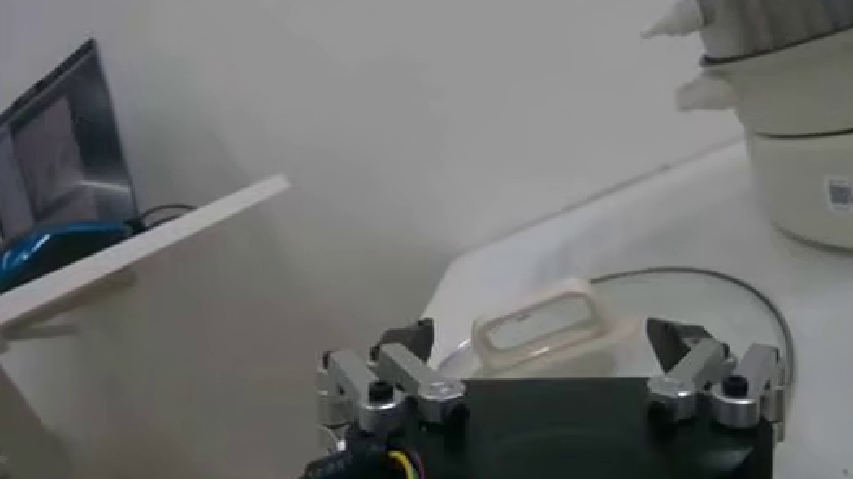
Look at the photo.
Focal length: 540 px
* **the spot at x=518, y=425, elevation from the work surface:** 131 mm
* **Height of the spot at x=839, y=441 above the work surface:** 0 mm
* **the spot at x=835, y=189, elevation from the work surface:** 54 mm
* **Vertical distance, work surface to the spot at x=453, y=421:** 137 mm
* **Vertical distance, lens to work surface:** 203 mm
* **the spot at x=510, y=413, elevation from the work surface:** 132 mm
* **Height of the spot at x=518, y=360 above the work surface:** 28 mm
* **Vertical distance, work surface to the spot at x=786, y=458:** 0 mm
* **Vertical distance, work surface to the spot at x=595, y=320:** 38 mm
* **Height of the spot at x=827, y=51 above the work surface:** 139 mm
